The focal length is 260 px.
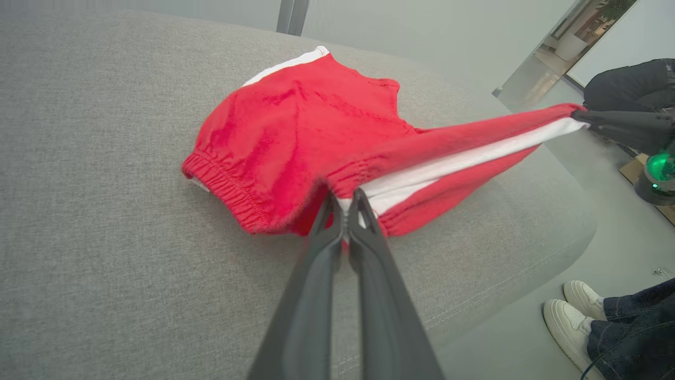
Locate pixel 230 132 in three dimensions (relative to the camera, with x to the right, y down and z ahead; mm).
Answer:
(-92, -42, 222)

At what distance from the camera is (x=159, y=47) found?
28.7cm

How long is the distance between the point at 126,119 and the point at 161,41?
0.14 meters

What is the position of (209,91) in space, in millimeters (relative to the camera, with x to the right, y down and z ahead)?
(-134, -95, 268)

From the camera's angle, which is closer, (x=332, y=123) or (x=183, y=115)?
(x=183, y=115)

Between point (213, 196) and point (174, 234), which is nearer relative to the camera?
point (174, 234)

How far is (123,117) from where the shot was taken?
0.21 meters

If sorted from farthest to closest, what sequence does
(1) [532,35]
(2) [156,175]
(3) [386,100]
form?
(1) [532,35], (3) [386,100], (2) [156,175]

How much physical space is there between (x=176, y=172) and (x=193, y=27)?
25.6 cm

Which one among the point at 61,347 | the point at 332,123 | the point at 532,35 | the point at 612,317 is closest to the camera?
the point at 61,347

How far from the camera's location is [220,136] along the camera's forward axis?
0.695 feet

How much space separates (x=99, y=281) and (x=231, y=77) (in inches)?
9.20

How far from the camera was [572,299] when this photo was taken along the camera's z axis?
772mm

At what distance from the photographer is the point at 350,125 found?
0.985 ft

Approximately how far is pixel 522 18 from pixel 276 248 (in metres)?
1.24

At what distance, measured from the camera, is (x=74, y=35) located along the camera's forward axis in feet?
0.84

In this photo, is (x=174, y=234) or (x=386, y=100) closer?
(x=174, y=234)

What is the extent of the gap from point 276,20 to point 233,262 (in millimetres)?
705

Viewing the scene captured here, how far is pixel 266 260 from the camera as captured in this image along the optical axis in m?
0.20

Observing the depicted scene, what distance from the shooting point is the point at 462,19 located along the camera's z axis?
865 millimetres

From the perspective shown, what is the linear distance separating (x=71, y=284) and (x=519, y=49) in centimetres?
144.5

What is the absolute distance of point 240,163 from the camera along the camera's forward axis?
20.6 cm

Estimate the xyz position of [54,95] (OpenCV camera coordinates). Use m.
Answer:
(-0.242, -0.073, 0.205)
